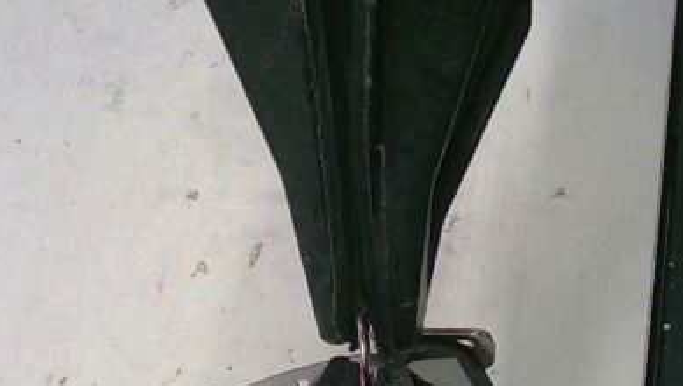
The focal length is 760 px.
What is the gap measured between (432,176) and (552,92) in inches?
8.43

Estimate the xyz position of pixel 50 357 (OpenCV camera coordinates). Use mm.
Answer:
(-120, 68, 315)

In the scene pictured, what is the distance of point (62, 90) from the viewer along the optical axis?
39.4 cm

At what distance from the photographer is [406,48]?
0.371 ft

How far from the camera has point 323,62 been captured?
0.383 feet

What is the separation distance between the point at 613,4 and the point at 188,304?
22.4cm

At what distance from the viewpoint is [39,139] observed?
381mm

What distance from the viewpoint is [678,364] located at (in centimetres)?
25.0

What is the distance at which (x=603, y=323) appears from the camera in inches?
10.38

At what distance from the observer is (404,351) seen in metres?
0.148

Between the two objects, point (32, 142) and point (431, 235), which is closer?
point (431, 235)

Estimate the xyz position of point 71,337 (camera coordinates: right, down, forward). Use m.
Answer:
(-0.111, 0.060, 0.317)

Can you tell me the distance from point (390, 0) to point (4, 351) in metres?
0.276

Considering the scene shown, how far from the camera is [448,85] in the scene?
0.378 feet

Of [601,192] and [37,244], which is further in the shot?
[37,244]

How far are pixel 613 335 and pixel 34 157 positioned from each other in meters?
0.276

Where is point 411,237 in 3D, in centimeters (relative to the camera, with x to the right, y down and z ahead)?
(1.2, 0.8, 13.1)

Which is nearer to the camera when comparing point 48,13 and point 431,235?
point 431,235

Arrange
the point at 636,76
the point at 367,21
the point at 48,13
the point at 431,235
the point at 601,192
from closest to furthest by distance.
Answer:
the point at 367,21 < the point at 431,235 < the point at 601,192 < the point at 636,76 < the point at 48,13

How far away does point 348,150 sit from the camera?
126 millimetres

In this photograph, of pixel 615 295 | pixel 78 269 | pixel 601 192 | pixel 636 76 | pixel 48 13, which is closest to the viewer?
pixel 615 295

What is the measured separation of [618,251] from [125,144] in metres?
0.226
